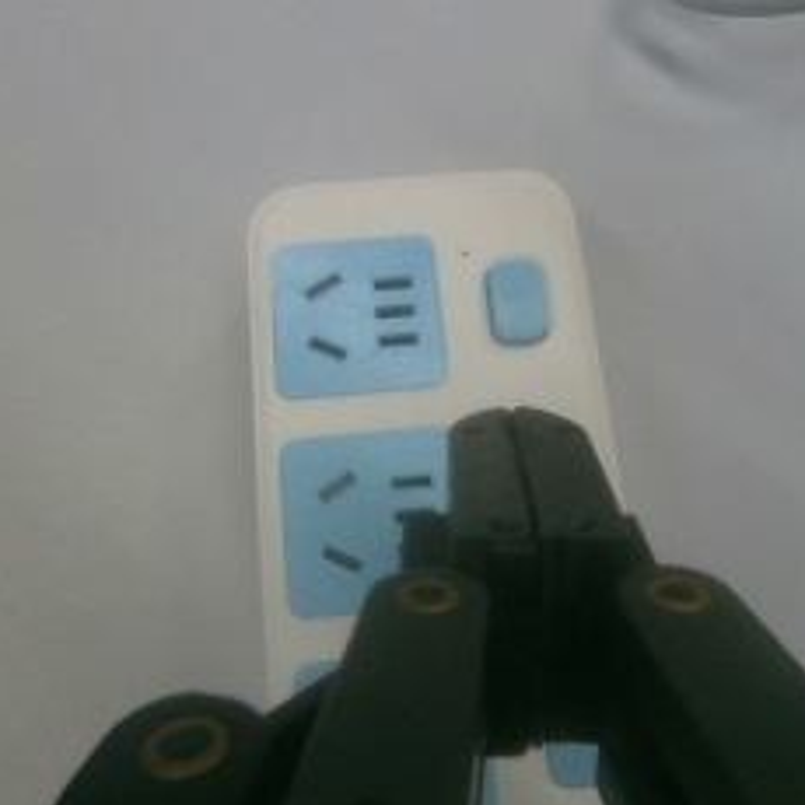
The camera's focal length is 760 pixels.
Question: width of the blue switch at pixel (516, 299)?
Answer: about 0.012 meters

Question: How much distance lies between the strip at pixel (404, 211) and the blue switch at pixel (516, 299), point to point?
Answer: about 0.031 meters

